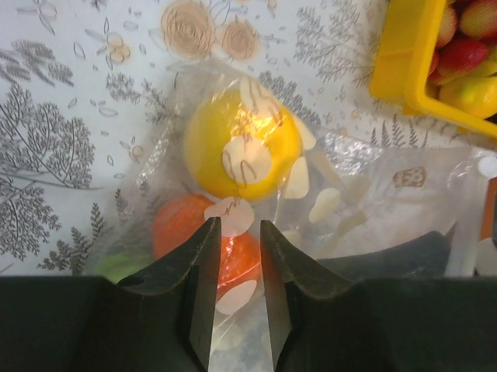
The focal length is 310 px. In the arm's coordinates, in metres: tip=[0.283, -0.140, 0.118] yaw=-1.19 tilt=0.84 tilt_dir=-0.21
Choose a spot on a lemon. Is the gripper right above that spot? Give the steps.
Lemon: pixel (242, 149)
Spot straight below the gripper: (199, 204)
Error right in the image ≈ 0.019 m
Error up in the image ≈ 0.034 m
Image right, in the arm's axes = (cos(yaw), sin(yaw)) = (cos(-1.19), sin(-1.19)) = (0.372, -0.928)
Image up, in the arm's axes = (-sin(yaw), cos(yaw)) = (0.928, 0.372)
Move = error right * image right + error up * image up = 0.019 * (0.372, -0.928) + 0.034 * (0.928, 0.372) = (0.039, -0.005) m
Target = tip + move = (0.283, -0.140) + (0.039, -0.005) = (0.322, -0.145) m
Distance to move = sqrt(0.039^2 + (-0.005)^2) = 0.039 m
Lined up (within 0.02 m)? 0.039 >= 0.02, so no
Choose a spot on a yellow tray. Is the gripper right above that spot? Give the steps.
Yellow tray: pixel (413, 22)
Spot straight below the gripper: (199, 204)
Error right in the image ≈ 0.210 m
Error up in the image ≈ 0.139 m
Image right, in the arm's axes = (cos(yaw), sin(yaw)) = (cos(-1.19), sin(-1.19)) = (0.372, -0.928)
Image up, in the arm's axes = (-sin(yaw), cos(yaw)) = (0.928, 0.372)
Move = error right * image right + error up * image up = 0.210 * (0.372, -0.928) + 0.139 * (0.928, 0.372) = (0.207, -0.143) m
Target = tip + move = (0.283, -0.140) + (0.207, -0.143) = (0.490, -0.283) m
Distance to move = sqrt(0.207^2 + (-0.143)^2) = 0.252 m
Lined up (within 0.02 m)? 0.252 >= 0.02, so no
